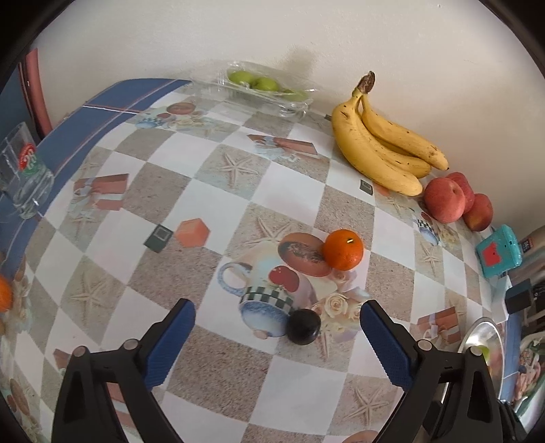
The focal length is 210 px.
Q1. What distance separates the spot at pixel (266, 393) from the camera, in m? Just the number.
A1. 0.125

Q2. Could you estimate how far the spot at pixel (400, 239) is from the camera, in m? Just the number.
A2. 0.215

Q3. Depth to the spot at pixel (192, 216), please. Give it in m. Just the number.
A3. 0.178

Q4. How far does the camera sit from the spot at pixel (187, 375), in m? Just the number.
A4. 0.119

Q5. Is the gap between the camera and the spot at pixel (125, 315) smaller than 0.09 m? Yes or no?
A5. no

